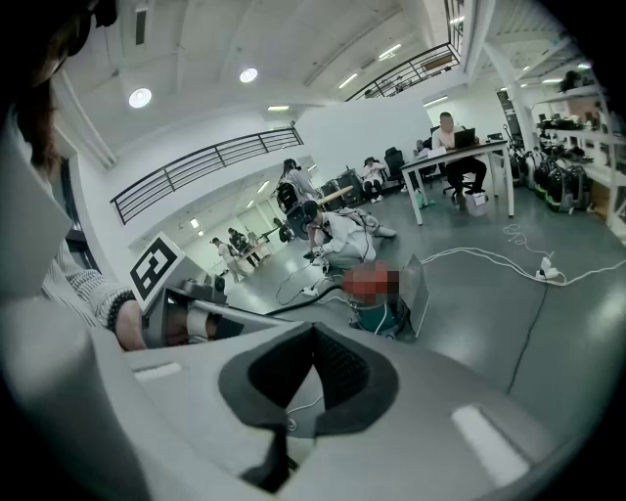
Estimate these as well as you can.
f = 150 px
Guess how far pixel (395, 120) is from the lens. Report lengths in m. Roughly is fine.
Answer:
2.75 m
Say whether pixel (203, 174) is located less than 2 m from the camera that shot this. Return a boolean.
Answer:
false
